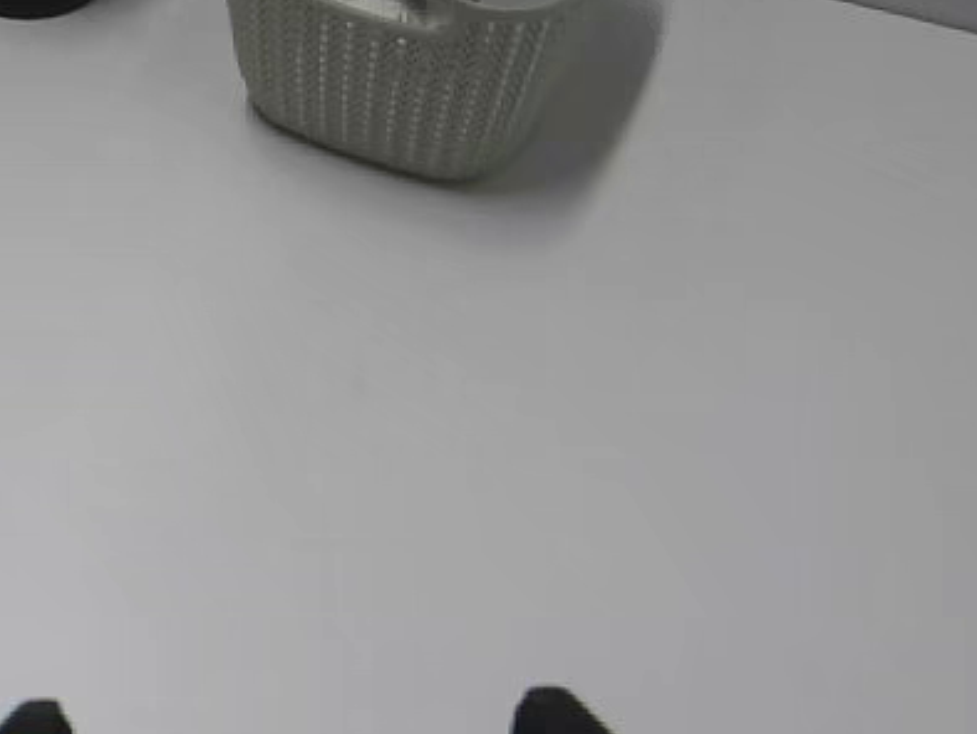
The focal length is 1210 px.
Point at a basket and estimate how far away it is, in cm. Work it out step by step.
Position in the image: (437, 92)
Endpoints: (246, 81), (551, 81)
Apparent size = 551 - 246 = 305 px
Real size ≈ 12.6 cm
Depth = focal length * real size / apparent size = 1210 * 12.6 / 305 = 50.0 cm
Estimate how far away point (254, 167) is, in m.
0.51
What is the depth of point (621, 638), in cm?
39.2
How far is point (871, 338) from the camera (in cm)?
48.0
